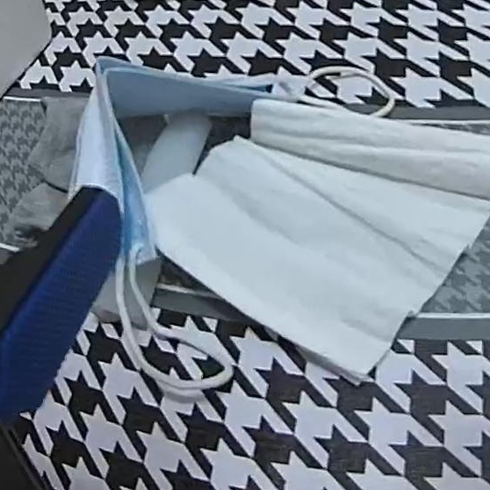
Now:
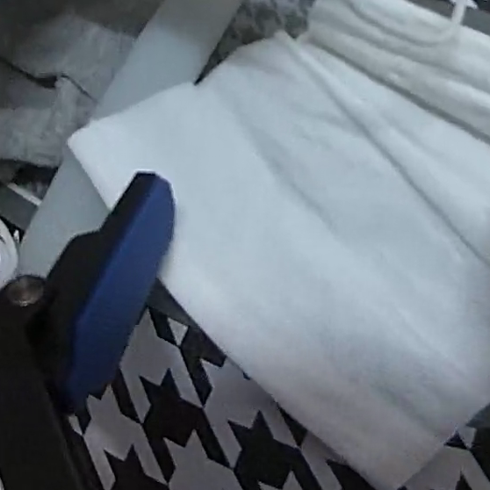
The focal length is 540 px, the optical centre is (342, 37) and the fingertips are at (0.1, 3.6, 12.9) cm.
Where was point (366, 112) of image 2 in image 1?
[301, 172]
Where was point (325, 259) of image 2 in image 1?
[294, 257]
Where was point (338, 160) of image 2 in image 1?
[289, 201]
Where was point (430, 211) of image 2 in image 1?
[352, 218]
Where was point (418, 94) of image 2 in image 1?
[328, 158]
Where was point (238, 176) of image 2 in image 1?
[232, 220]
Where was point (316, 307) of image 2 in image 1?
[297, 285]
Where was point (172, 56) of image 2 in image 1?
[176, 159]
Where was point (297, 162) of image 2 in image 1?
[265, 207]
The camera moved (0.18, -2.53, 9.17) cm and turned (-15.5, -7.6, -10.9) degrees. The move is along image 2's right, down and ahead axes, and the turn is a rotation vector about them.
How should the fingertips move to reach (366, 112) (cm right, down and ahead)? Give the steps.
Match in image 1: (301, 172)
Lens distortion: small
With the camera's turn undone = (301, 172) rotated by (15.5, 7.6, 10.9) degrees = (363, 21)
Disparity in y = 21 − 112 = -91 px
Pixels from centre = 21 − 37 = -16 px
Depth = (focal length × move down − pixels from centre × move ahead) / disparity = (540 × (-2.53) − (-16) × 9.17) / (-91) = (-1366.2 − (-146.72)) / (-91) = -1219.48 / (-91) = 13.4 cm
Right of the camera = (x − centre x) × depth / focal length = (366 − 342) × 13.4 / 540 = 0.6 cm
Down from the camera = (y − centre y) × depth / focal length = (112 − 37) × 13.4 / 540 = 1.9 cm
From the fingertips = (right, down, depth) − fingertips = (0.6, 1.9, 13.4) − (0.1, 3.6, 12.9) = (0.5, -1.7, 0.5) cm
Between the fingers? maybe
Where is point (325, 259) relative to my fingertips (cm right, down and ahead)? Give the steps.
Match in image 1: (294, 257)
Lens distortion: large, but it has little effect on this depth
With the camera's turn undone = (294, 257) rotated by (15.5, 7.6, 10.9) degrees = (342, 95)
Disparity in y = 95 − 259 = -164 px
Pixels from centre = 95 − 37 = 58 px
Depth = (focal length × move down − pixels from centre × move ahead) / disparity = (540 × (-2.53) − 58 × 9.17) / (-164) = (-1366.2 − 531.86) / (-164) = -1898.06 / (-164) = 11.6 cm
Right of the camera ≈ -0.4 cm
Down from the camera ≈ 5.1 cm
From the fingertips = (right, down, depth) − fingertips = (-0.4, 5.1, 11.6) − (0.1, 3.6, 12.9) = (-0.5, 1.5, -1.3) cm
Between the fingers? maybe
